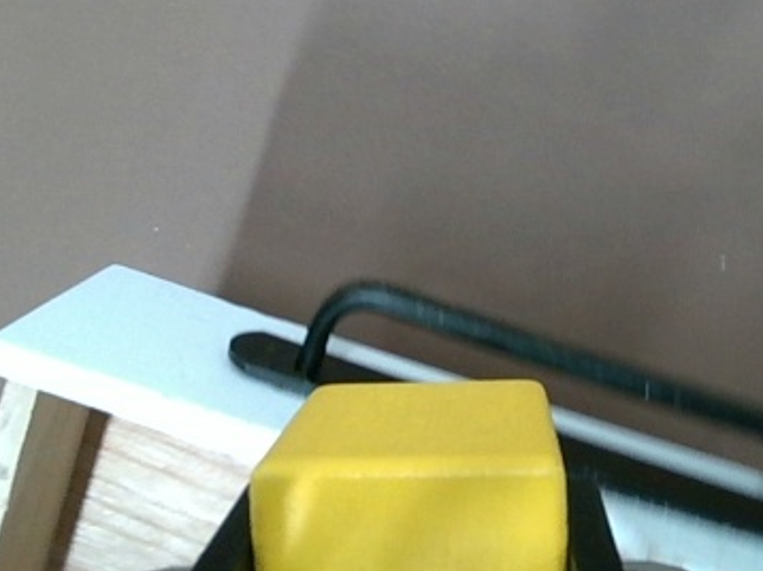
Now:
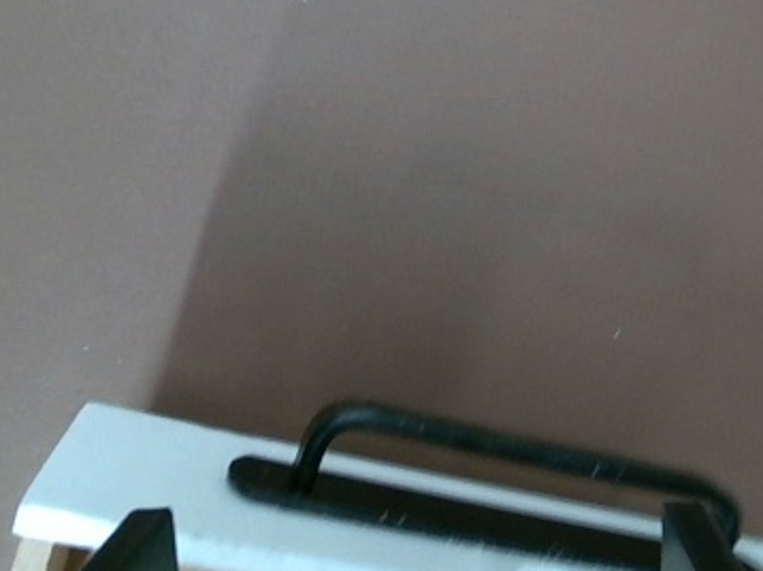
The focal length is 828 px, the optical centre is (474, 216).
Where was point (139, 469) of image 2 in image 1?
[139, 330]
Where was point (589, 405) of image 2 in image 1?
[686, 343]
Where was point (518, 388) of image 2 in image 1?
[605, 315]
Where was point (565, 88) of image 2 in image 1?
out of view
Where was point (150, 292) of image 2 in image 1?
[220, 177]
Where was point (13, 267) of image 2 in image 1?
[91, 141]
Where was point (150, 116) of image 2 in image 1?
out of view
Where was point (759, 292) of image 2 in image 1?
out of view
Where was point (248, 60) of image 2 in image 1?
out of view
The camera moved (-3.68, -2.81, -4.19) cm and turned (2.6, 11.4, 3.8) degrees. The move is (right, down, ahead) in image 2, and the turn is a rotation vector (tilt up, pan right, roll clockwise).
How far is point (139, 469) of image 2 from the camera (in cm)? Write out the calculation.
Match in image 1: (139, 330)
Lens distortion: small
Without the rotation = (139, 330) rotated by (-2.6, -11.4, -3.8) degrees = (-65, 414)
Disparity in x = -65 − 139 = -204 px
Pixels from centre = -65 − 474 = -539 px
Depth = (focal length × move right − pixels from centre × move ahead) ÷ disparity = (828 × (-3.68) − (-539) × (-4.19)) ÷ (-204) = (-3047.04 − 2258.41) ÷ (-204) = -5305.45 ÷ (-204) = 26.0 cm
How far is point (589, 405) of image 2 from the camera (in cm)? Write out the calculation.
Match in image 1: (686, 343)
Lens distortion: small
Without the rotation = (686, 343) rotated by (-2.6, -11.4, -3.8) degrees = (527, 369)
Disparity in x = 527 − 589 = -62 px
Pixels from centre = 527 − 474 = 53 px
Depth = (focal length × move right − pixels from centre × move ahead) ÷ disparity = (828 × (-3.68) − 53 × (-4.19)) ÷ (-62) = (-3047.04 − (-222.07)) ÷ (-62) = -2824.97 ÷ (-62) = 45.6 cm
